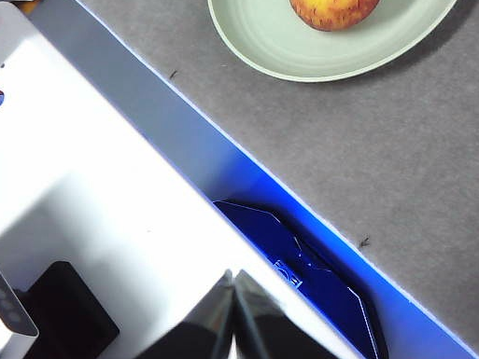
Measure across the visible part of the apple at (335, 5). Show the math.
Real span: about 5.7 cm
Endpoints: (291, 5), (375, 5)
Span in the image = 375 - 291 = 84 px
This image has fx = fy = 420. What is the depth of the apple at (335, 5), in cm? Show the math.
Distance from the camera = focal length * real span / span in the image = 420 * 5.7 / 84 = 28.5 cm
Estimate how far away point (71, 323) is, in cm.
35.4
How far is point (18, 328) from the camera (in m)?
0.266
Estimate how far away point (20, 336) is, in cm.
26.3
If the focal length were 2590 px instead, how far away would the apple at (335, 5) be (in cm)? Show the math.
Distance from the camera = focal length * real span / span in the image = 2590 * 5.7 / 84 = 175.8 cm
